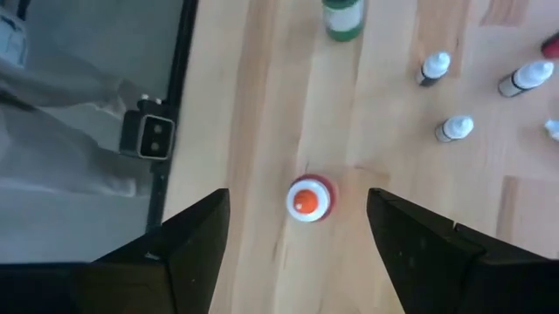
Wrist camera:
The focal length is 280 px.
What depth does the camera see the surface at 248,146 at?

297 millimetres

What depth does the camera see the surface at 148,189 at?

325 millimetres

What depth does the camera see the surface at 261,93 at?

296 millimetres

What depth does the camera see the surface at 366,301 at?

258 millimetres

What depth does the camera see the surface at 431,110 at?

253 millimetres

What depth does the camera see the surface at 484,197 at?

238 millimetres

